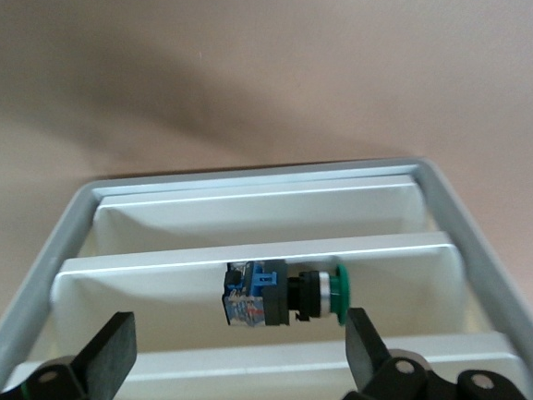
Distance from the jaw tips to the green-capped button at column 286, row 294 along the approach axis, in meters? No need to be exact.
0.05 m from the fingertips.
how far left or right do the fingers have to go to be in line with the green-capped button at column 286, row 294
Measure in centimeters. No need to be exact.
Roughly 2 cm right for the green-capped button at column 286, row 294.
